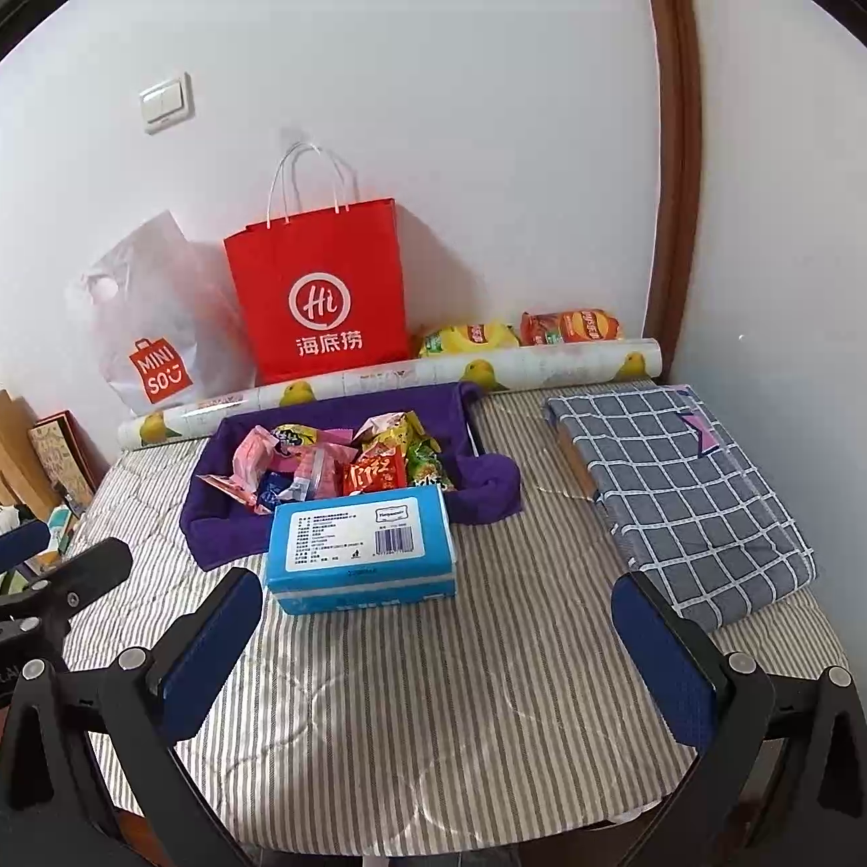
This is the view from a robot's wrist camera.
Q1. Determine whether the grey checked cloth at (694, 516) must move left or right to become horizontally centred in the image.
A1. left

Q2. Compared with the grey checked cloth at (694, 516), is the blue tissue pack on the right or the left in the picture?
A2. left

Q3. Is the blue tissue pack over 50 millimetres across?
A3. yep

